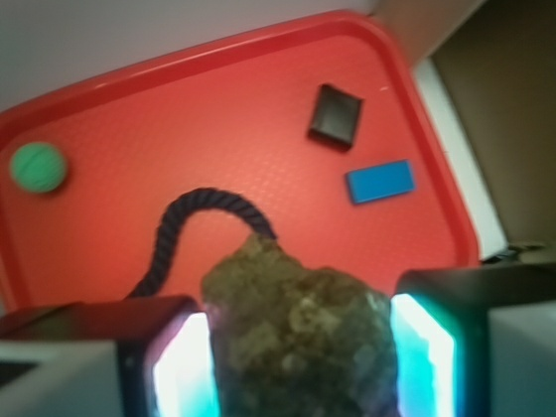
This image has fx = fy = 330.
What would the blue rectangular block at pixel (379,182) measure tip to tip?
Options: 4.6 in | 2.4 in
2.4 in

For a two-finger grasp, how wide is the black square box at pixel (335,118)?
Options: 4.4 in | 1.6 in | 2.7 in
1.6 in

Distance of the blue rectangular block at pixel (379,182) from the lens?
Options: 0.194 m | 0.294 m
0.294 m

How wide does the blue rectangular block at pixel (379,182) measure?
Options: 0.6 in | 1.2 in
1.2 in

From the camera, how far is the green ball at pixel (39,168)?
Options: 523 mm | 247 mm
247 mm

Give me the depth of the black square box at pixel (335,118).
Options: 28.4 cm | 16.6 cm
28.4 cm

